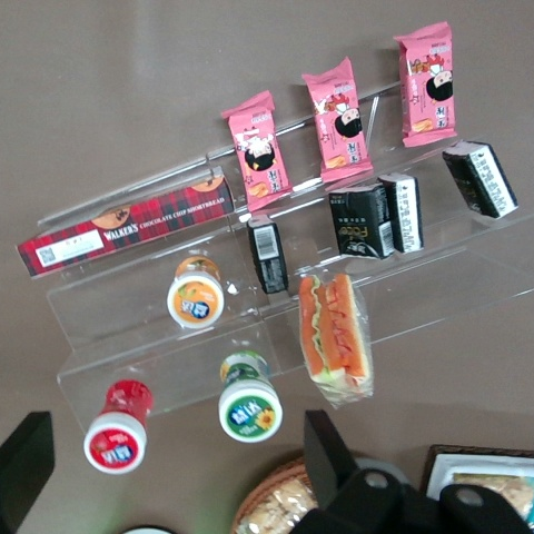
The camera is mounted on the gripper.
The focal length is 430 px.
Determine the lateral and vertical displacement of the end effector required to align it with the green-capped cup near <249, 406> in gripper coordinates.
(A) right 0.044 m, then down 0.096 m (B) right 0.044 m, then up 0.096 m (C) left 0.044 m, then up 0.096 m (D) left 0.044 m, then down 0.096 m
A
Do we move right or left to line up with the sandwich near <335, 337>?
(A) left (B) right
B
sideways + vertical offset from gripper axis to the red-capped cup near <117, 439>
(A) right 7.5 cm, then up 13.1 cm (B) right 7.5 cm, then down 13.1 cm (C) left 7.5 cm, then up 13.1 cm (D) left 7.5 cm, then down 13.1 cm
D
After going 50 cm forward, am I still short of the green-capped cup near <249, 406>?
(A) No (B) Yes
A
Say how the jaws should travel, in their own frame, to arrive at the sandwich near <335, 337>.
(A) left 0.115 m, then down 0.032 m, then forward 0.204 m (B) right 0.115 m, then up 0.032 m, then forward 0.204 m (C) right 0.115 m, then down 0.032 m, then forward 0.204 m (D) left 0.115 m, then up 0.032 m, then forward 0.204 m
C
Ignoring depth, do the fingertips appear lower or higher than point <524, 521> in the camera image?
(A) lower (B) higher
B
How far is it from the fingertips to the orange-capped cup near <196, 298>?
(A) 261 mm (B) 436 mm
A
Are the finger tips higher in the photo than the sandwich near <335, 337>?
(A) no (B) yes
A
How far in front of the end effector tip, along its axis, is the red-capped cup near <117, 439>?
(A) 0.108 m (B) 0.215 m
B
